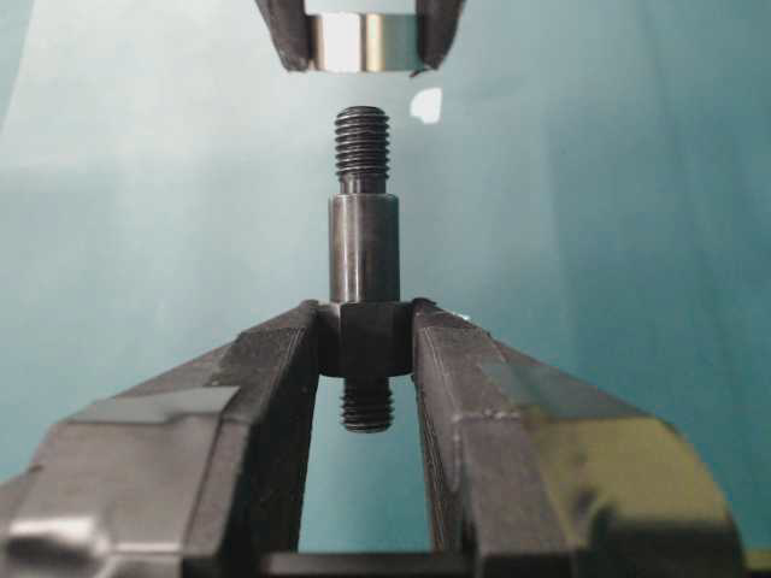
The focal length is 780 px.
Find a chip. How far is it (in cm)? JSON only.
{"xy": [424, 107], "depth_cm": 29.3}
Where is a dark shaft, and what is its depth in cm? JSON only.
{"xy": [364, 247], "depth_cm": 15.7}
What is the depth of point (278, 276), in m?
0.274
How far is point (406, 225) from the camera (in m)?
0.278
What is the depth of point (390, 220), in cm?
15.9
